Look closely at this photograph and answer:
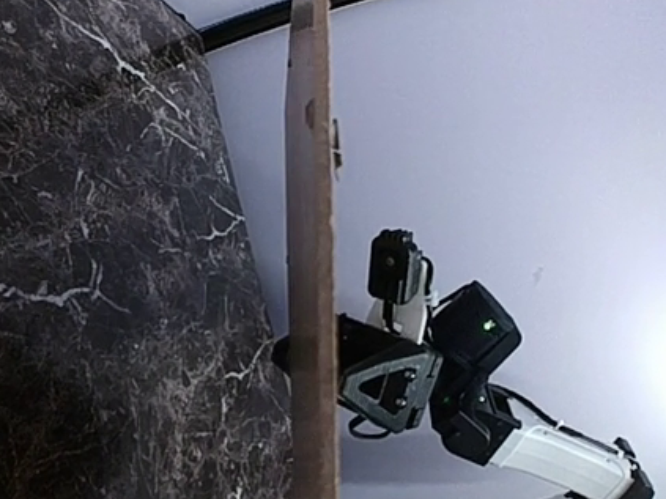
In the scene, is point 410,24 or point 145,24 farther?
point 410,24

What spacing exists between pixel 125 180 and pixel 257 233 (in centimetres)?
35.5

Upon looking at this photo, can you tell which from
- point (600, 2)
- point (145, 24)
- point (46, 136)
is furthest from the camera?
point (600, 2)

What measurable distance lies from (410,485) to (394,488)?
0.025 m

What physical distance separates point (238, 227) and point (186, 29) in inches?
11.68

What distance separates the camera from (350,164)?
81.4 cm

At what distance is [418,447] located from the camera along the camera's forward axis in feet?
2.566

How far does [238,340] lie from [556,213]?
49.3cm

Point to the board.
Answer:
[312, 218]

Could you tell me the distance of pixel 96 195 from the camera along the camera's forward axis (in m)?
0.398

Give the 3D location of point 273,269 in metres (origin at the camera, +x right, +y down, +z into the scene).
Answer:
(-0.088, 0.030, 0.792)

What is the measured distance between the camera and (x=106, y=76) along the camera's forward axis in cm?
45.6

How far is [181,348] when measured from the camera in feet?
1.551

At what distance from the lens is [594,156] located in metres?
0.750

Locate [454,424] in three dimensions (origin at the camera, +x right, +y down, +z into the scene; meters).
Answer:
(0.110, 0.156, 0.462)

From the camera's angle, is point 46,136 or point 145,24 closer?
point 46,136

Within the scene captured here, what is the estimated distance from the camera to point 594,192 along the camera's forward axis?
750 mm

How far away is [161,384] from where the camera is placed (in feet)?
1.376
